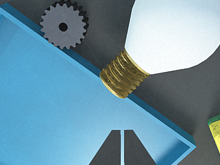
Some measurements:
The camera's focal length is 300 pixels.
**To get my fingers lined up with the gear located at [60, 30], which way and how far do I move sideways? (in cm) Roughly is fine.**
left by 4 cm

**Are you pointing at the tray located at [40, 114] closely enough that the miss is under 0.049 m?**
nope

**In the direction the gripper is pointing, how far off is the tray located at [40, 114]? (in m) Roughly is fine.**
0.13 m

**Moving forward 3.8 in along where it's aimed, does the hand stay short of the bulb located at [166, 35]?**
nope

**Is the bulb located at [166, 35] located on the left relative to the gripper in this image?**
nope

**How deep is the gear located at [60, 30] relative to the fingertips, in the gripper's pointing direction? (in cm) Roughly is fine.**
12 cm

